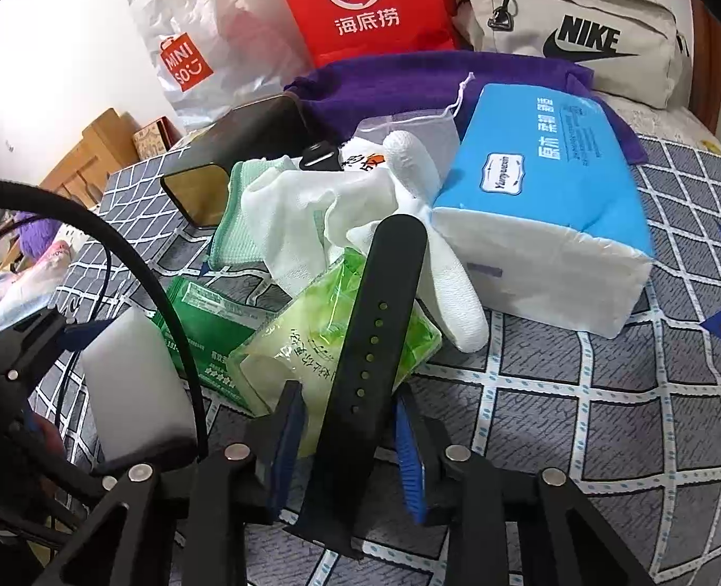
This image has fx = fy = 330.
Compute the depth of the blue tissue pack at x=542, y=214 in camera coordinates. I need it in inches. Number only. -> 3.8
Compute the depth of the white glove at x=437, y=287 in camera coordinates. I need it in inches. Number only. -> 4.7
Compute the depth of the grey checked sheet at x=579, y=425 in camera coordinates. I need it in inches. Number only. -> 4.0
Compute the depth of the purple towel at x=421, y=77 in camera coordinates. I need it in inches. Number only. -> 13.8
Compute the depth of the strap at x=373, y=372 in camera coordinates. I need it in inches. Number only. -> 4.1
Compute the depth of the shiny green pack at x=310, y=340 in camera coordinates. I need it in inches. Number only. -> 4.5
